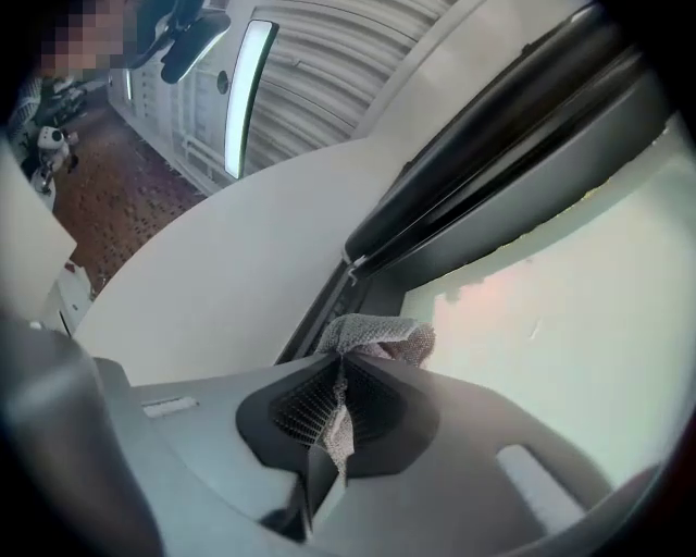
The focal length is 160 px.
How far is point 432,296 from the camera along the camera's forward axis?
18.1 cm

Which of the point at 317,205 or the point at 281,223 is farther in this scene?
the point at 317,205

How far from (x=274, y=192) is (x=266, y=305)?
247mm

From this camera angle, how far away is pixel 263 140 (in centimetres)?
133.4

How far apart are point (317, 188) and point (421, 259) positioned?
327 mm

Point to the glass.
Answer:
[564,317]

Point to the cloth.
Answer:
(376, 337)

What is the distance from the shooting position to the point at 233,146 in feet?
3.09

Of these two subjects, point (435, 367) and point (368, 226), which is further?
point (368, 226)

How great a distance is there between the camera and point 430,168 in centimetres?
12.2

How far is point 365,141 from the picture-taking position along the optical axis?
2.484 feet

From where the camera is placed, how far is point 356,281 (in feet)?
0.64

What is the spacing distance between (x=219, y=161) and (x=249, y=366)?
2.27 meters

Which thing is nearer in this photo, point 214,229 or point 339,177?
point 214,229

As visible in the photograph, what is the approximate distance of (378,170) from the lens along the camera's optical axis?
632mm

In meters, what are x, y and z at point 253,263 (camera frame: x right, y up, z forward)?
(-0.146, 0.019, 0.238)

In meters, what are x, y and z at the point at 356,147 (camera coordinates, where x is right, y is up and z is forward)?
(0.042, 0.594, 0.644)

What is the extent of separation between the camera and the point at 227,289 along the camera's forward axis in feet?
0.67

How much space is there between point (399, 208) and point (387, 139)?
1.01m
